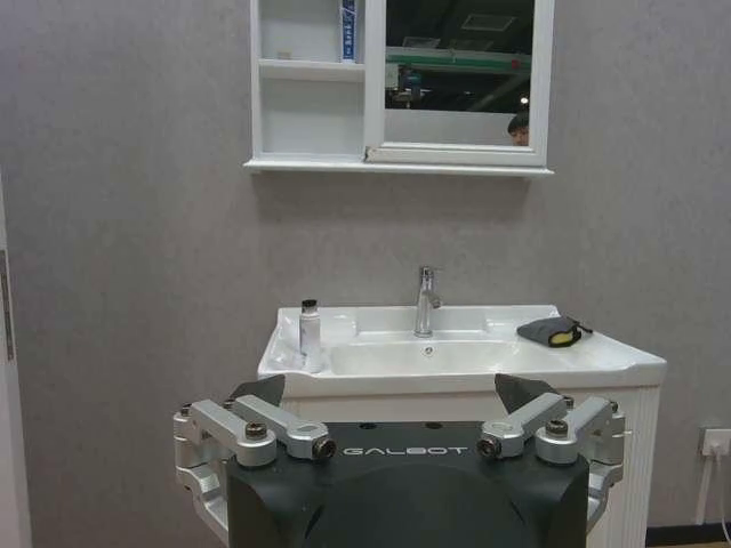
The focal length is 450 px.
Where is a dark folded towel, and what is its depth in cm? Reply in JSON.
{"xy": [548, 331], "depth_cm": 111.5}
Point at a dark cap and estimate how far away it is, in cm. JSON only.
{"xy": [310, 304], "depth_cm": 89.8}
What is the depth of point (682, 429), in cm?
142.2
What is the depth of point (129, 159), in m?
1.164
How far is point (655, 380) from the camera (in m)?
0.859
